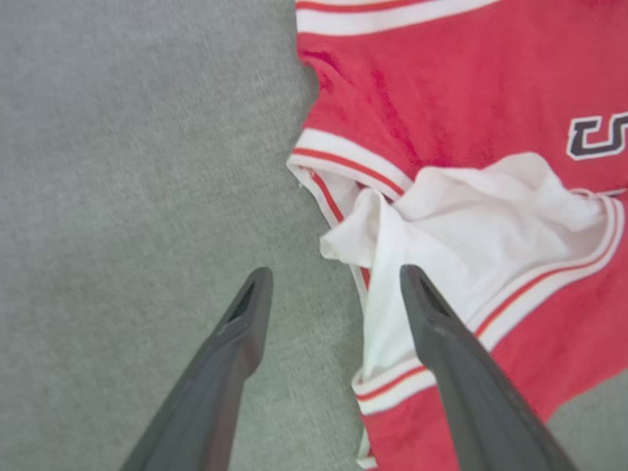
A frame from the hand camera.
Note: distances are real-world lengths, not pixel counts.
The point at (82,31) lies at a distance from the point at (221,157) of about 13 cm.
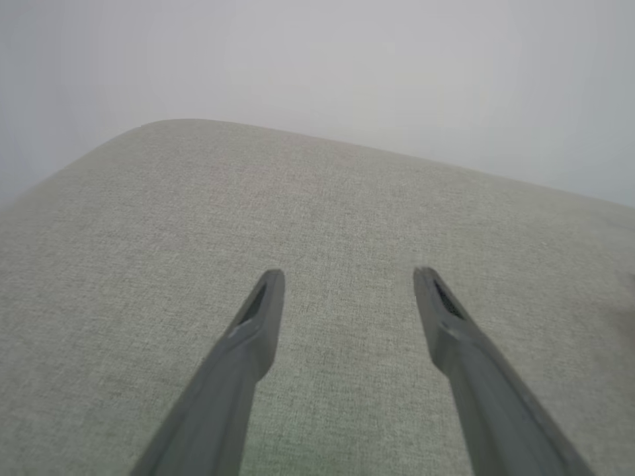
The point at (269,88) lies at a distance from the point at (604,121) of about 58 cm.
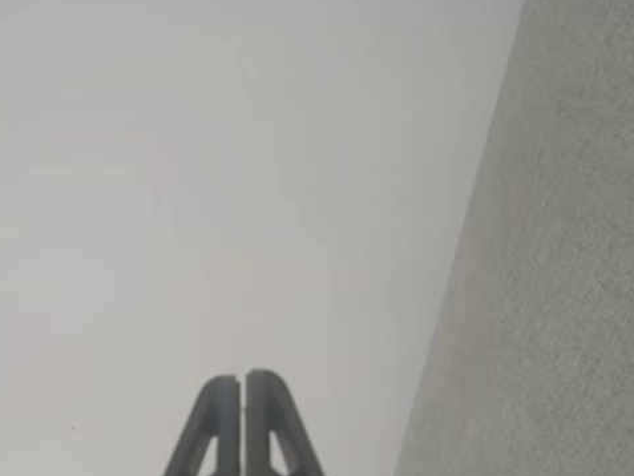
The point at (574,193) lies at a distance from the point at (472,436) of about 16 cm.
